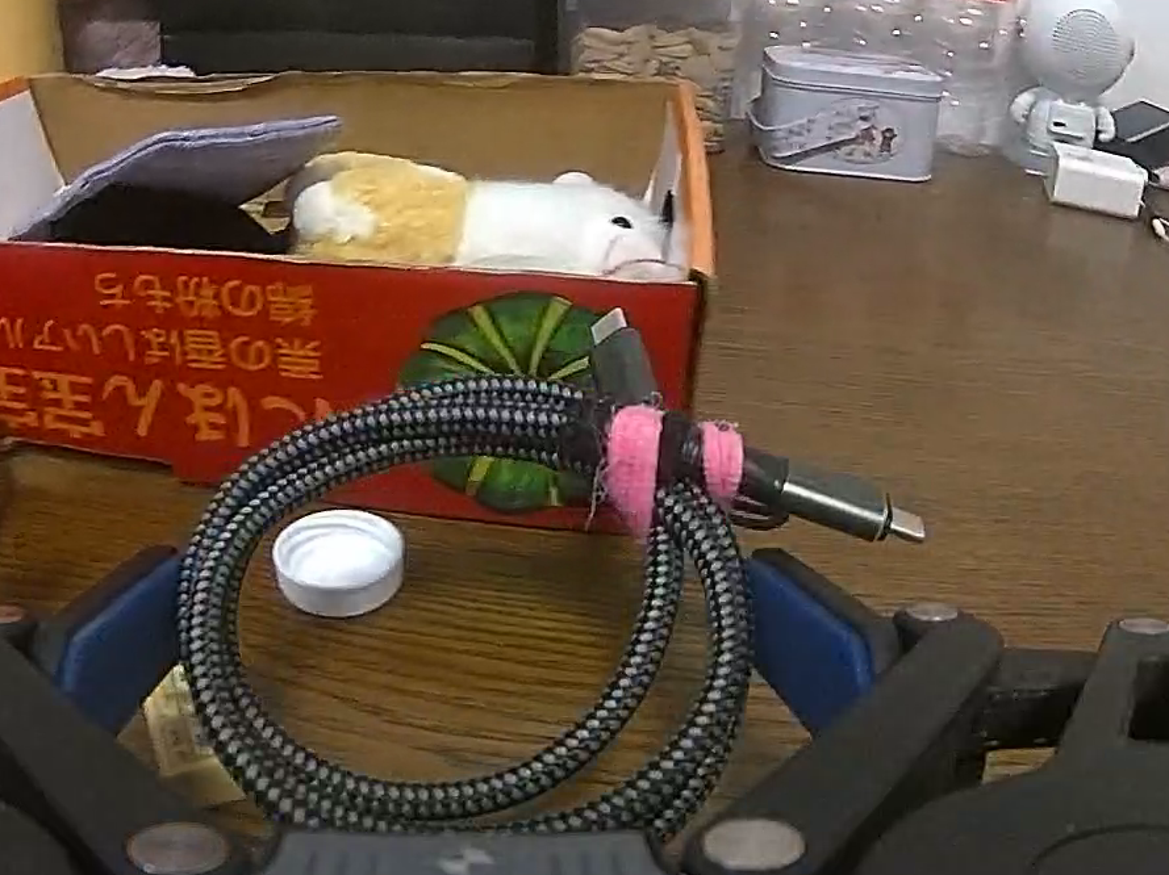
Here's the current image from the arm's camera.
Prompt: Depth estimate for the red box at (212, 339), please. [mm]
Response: Approximately 234 mm.

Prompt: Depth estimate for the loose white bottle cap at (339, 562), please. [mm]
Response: Approximately 218 mm.

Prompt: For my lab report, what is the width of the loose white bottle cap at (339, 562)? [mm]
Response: Approximately 31 mm.

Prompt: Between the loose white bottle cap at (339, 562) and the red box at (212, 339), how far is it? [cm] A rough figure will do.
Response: Approximately 6 cm.

